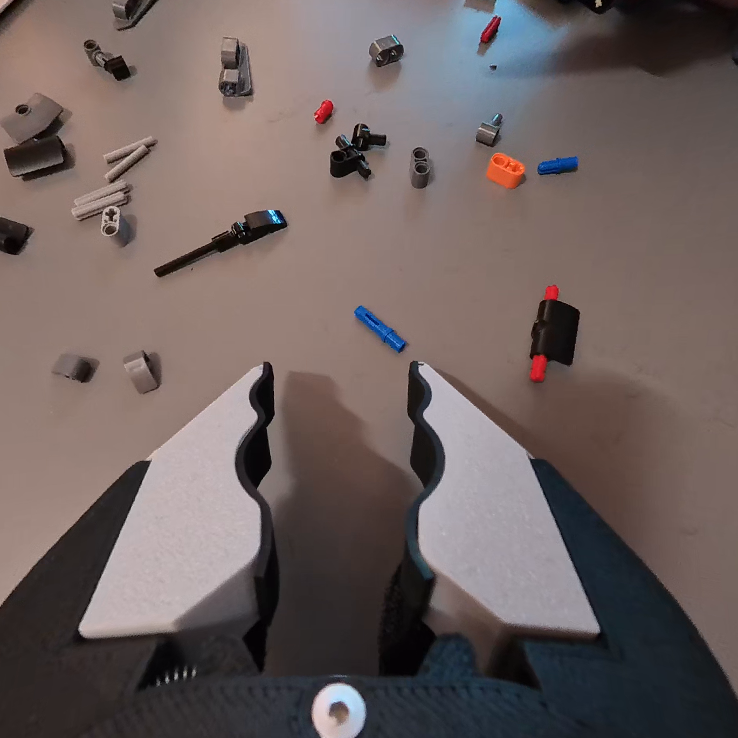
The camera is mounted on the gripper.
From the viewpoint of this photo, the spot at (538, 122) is 8.8 in away.
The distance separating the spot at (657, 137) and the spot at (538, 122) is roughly 2.1 in.
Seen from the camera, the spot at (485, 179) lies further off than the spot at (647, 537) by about 2.3 in.
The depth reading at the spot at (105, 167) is 8.0 in.
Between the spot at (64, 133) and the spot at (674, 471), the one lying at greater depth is the spot at (64, 133).
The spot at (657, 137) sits 8.7 in from the camera.
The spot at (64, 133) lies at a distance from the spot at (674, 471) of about 11.7 in.
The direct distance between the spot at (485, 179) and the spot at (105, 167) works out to 6.8 in.
